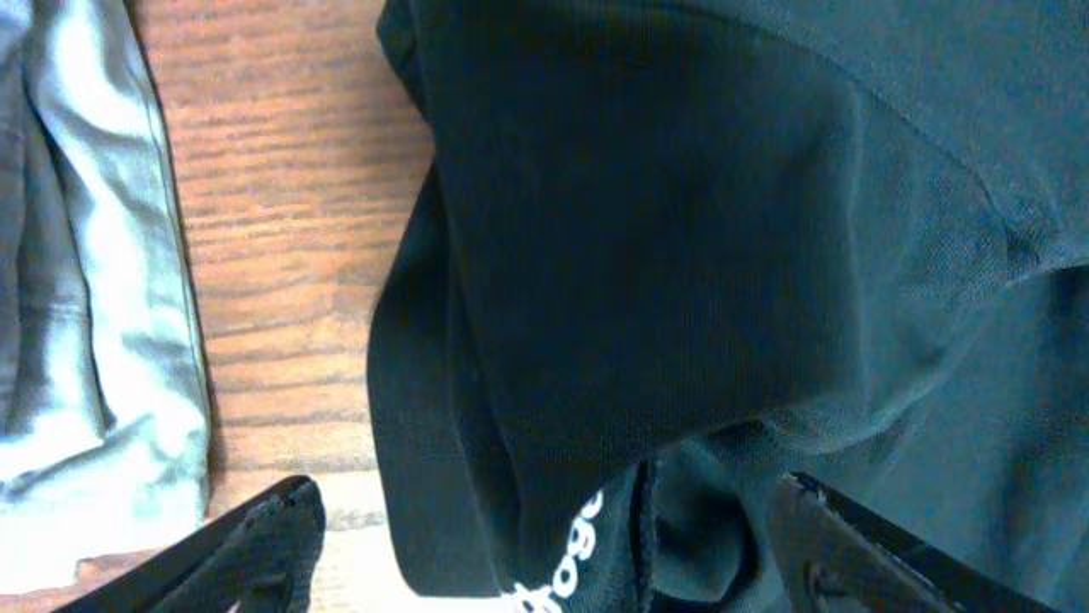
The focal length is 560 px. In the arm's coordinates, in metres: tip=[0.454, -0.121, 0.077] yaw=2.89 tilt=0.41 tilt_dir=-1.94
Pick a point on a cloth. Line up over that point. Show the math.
Cloth: pixel (104, 390)
Spot straight below the gripper: (532, 398)
Gap right in the picture ≈ -0.126 m
Gap up in the picture ≈ 0.005 m
Picture right, in the arm's axes = (cos(yaw), sin(yaw)) = (cos(2.89), sin(2.89)) = (-0.969, 0.249)
Picture up, in the arm's axes = (-sin(yaw), cos(yaw)) = (-0.249, -0.969)
Move = gap right × picture right + gap up × picture up = -0.126 × (-0.969, 0.249) + 0.005 × (-0.249, -0.969) = (0.121, -0.036) m
Target = tip + move = (0.454, -0.121) + (0.121, -0.036) = (0.575, -0.157) m
Distance to move = √(0.121² + (-0.036)²) = 0.126 m
Already lined up (within 0.02 m)? 0.126 ≥ 0.02, so no
